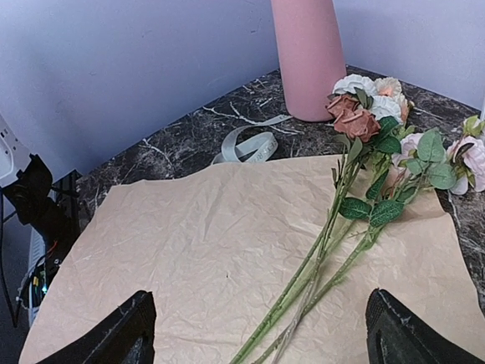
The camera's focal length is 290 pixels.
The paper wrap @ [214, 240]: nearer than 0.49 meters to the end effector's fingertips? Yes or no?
yes

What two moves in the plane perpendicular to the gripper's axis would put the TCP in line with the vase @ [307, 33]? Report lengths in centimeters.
7.0 centimeters to the right, then 9.2 centimeters up

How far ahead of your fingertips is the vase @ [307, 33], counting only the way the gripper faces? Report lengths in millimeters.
389 millimeters

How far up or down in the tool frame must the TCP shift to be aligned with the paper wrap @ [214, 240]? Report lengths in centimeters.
15.5 centimeters down

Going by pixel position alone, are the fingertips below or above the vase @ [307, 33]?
below

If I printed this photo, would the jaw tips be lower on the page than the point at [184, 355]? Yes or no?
no

